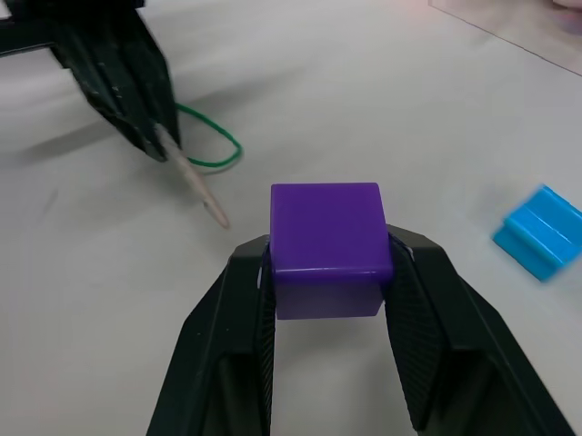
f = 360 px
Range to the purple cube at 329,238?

It's roughly 8.4 cm from the lens.

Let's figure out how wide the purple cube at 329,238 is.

About 2.8 cm across.

